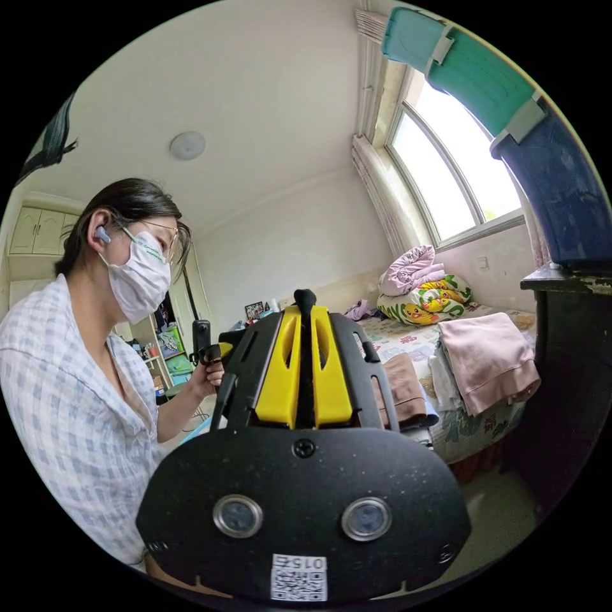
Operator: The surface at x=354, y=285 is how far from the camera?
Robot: Its depth is about 2.851 m.
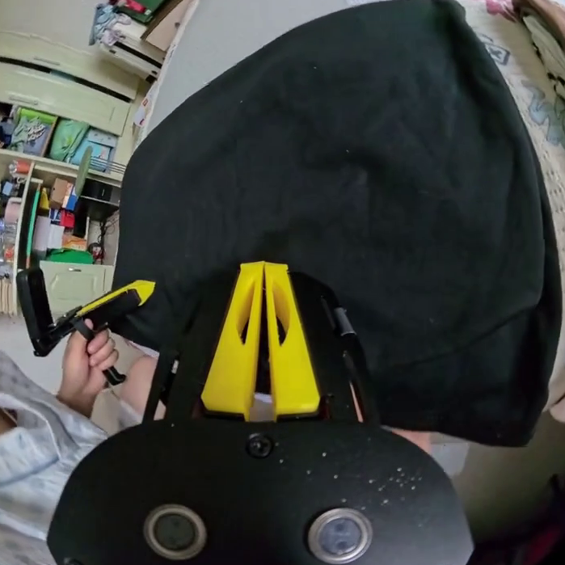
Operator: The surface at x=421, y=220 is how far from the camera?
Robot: Its depth is about 0.126 m.
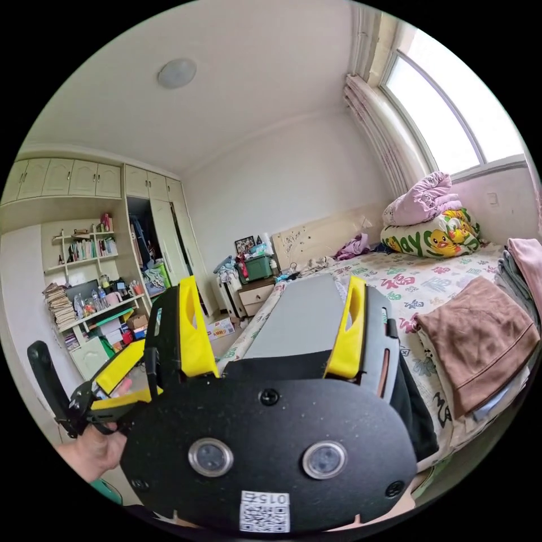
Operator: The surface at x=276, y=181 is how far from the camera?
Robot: Its depth is about 2.364 m.
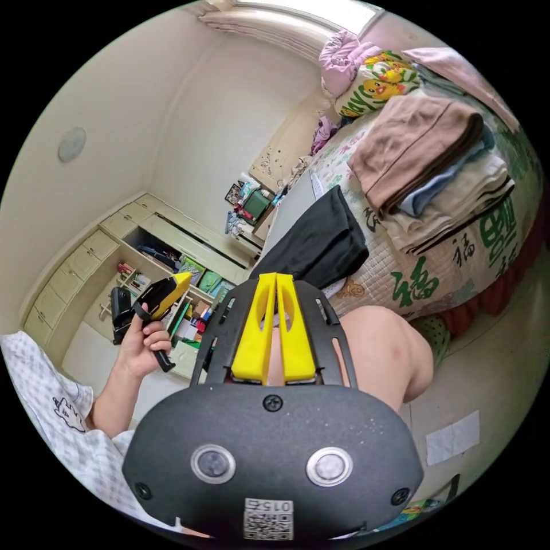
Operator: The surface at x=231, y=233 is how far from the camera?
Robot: Its depth is about 2.597 m.
